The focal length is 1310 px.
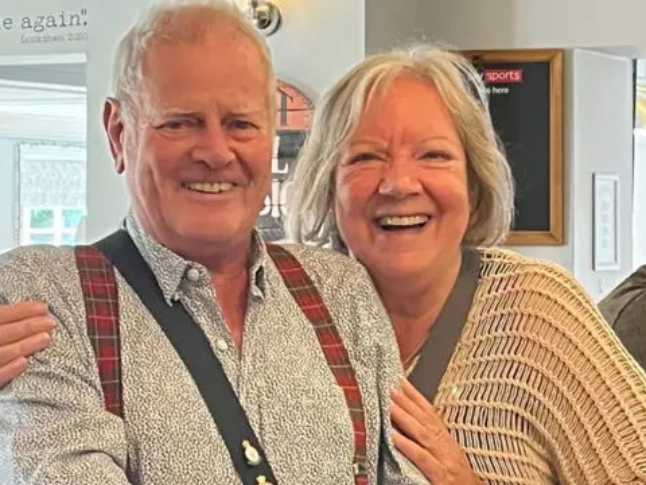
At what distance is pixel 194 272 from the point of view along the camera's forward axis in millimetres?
1586

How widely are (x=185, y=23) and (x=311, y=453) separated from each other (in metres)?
0.54

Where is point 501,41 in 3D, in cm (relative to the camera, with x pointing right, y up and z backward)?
(63, 71, -462)

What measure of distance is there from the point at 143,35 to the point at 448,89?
63cm

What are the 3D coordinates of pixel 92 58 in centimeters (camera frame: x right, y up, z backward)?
(-89, 71, -505)

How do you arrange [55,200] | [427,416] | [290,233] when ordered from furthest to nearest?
[55,200] > [290,233] > [427,416]

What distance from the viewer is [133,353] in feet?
4.93

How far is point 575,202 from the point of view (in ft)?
15.0

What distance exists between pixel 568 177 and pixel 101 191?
5.71 feet

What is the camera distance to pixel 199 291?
1.59 m

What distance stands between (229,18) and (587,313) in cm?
75

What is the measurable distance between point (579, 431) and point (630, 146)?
309 cm

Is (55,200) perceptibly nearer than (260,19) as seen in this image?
No

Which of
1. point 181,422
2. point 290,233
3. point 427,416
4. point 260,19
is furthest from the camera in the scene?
point 260,19

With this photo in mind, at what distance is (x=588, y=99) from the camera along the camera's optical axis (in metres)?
4.62

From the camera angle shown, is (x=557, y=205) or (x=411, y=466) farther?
(x=557, y=205)

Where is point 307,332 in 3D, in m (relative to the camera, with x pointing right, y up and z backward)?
(-0.02, -0.11, -1.65)

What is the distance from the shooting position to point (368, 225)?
205 cm

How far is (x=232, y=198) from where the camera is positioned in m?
1.59

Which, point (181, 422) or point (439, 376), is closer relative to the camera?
point (181, 422)

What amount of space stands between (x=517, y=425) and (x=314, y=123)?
608 millimetres

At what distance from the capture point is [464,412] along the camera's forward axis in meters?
1.95

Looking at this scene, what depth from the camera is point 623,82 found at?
4822mm
